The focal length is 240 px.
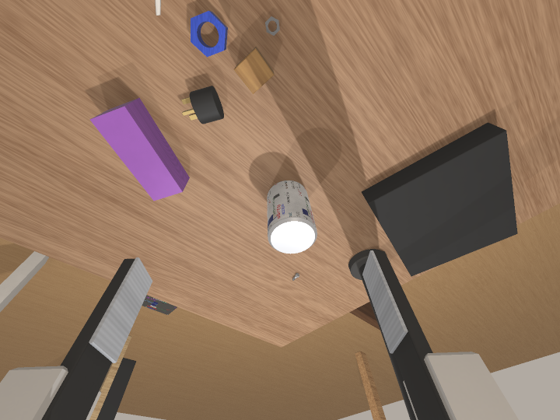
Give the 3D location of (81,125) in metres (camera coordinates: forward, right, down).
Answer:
(0.350, -0.288, -0.122)

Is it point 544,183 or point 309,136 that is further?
point 544,183

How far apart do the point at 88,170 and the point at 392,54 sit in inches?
19.15

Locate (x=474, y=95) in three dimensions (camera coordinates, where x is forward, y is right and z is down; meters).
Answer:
(0.354, 0.285, -0.168)

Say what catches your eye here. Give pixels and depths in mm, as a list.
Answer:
- block (254, 70): 290 mm
- nut (197, 36): 280 mm
- plug (204, 105): 312 mm
- box (449, 201): 422 mm
- can (290, 218): 338 mm

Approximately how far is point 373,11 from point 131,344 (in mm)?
2804

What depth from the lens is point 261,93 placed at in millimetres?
337

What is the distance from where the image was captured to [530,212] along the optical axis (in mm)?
500

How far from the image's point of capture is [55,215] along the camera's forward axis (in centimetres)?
44.3

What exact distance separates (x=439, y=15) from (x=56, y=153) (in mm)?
567

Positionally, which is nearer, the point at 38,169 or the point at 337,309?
the point at 38,169

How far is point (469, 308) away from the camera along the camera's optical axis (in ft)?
6.960

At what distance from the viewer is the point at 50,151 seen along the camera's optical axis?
371 mm

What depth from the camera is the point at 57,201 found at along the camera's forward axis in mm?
426

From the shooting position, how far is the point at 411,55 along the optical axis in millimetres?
319

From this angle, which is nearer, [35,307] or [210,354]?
[35,307]

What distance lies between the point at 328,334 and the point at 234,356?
98.9 cm

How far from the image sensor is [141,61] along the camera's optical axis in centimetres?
30.7
